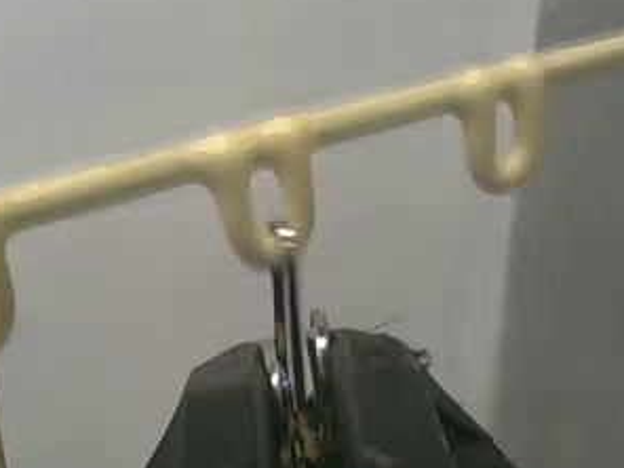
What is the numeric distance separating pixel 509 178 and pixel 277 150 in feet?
0.211

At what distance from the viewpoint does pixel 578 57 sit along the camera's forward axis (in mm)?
160

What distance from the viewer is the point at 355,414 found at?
3.12 inches

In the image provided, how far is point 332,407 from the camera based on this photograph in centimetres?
8.5

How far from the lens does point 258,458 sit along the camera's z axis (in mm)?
76

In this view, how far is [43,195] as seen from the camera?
12.0cm

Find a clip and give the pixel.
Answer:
[291, 372]

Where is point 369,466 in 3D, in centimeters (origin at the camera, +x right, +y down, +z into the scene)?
(0.5, 2.0, 7.2)

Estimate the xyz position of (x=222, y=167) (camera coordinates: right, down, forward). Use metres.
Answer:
(-0.013, -0.009, 0.121)

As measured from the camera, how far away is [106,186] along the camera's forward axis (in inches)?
4.81

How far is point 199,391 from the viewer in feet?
0.291

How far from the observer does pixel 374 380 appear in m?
0.087
